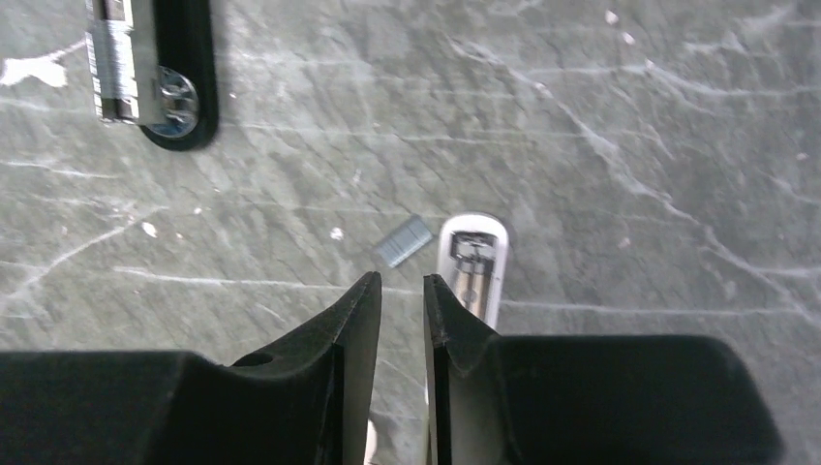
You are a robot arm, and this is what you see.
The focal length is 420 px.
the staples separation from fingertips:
5.0 centimetres.
